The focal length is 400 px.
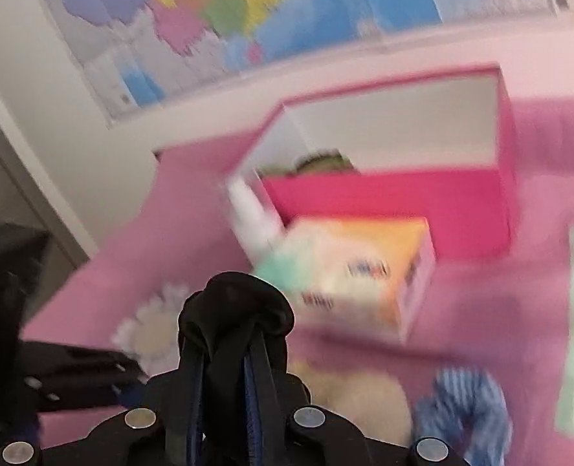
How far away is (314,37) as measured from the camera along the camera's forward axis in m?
0.470

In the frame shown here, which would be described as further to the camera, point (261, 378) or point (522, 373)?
point (522, 373)

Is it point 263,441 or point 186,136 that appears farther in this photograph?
point 186,136

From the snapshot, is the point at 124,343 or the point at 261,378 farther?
the point at 124,343

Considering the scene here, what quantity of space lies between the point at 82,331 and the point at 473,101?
53.4 cm

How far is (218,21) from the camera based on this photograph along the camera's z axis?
52.2 cm

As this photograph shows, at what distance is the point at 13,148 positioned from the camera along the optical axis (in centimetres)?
125.1

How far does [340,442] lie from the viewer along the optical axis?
6.3cm

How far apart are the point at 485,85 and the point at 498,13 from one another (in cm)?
8.3

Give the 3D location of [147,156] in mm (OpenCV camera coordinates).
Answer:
(-322, -182, 878)

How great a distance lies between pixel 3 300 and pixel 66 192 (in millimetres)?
1455

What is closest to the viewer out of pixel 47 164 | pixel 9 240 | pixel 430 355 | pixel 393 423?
pixel 9 240

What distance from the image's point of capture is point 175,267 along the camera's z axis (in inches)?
19.24

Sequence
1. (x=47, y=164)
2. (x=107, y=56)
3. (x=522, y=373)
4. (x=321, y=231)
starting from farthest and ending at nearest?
(x=47, y=164)
(x=107, y=56)
(x=321, y=231)
(x=522, y=373)

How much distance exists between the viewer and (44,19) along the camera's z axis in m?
0.722

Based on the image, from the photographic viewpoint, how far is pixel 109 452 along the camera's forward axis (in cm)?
5.7

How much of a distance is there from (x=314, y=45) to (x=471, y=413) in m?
0.451

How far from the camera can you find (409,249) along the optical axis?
11.00 inches

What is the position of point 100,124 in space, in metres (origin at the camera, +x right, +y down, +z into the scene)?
(-0.461, -0.279, 0.899)

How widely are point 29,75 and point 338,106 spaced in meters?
1.003

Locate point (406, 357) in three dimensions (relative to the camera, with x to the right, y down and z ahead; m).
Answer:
(0.088, 0.088, 0.267)

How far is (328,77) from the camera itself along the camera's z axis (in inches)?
19.85

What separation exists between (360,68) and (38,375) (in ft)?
1.544
